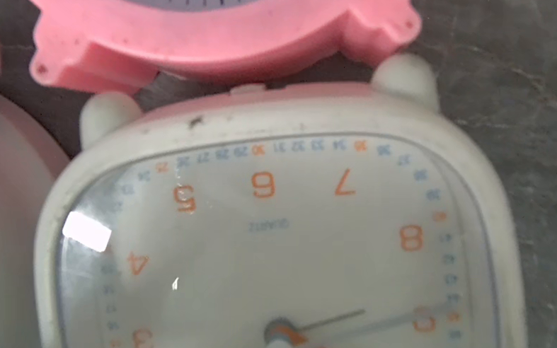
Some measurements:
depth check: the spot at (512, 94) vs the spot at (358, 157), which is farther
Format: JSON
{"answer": "spot at (512, 94)"}

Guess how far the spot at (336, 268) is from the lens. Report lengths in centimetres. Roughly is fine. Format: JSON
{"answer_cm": 9}

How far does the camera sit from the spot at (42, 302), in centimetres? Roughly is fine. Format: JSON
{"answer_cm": 9}

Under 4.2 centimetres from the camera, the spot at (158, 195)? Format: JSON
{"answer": false}

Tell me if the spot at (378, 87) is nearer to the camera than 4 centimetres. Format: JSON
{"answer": false}

